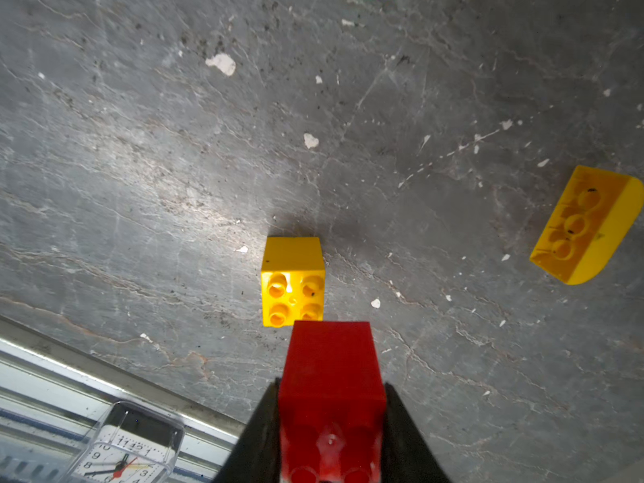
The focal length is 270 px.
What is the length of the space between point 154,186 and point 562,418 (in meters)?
0.424

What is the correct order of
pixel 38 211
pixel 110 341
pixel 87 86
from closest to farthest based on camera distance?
1. pixel 87 86
2. pixel 38 211
3. pixel 110 341

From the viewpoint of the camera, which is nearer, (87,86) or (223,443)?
(87,86)

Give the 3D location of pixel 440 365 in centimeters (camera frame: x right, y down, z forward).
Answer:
(10.1, 9.9, 22.6)

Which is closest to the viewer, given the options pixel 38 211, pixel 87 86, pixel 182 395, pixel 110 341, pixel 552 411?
pixel 87 86

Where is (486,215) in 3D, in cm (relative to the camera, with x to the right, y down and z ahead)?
(10.8, -1.6, 17.3)

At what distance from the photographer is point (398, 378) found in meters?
0.227

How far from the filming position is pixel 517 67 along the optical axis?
0.139m

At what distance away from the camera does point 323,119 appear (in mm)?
142

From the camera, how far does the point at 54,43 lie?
12.2 centimetres

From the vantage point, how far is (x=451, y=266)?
0.611 feet

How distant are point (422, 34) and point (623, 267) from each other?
23.2 cm

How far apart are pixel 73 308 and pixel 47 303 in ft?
0.044

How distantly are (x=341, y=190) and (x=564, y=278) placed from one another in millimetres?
151

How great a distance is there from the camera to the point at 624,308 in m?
0.220

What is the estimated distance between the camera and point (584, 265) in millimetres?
158

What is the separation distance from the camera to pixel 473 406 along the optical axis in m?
0.254

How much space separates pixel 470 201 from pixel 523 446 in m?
0.299

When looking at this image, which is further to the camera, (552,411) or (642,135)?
(552,411)

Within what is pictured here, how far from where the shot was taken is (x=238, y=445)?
0.063m

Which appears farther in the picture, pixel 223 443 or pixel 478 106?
pixel 223 443

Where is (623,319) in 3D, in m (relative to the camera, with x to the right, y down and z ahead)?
(0.266, 0.064, 0.226)

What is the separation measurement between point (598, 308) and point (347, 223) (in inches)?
9.14
